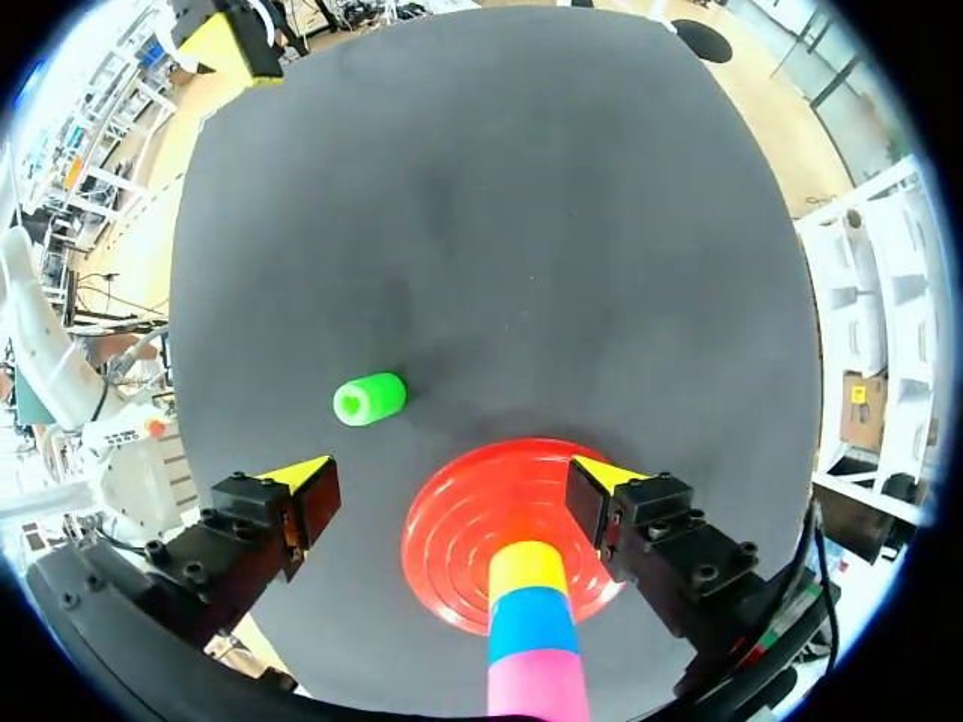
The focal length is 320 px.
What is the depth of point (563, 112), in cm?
19.1
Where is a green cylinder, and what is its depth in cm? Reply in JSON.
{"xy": [369, 399], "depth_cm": 15.5}
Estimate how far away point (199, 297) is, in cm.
23.5
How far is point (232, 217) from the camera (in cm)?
23.1
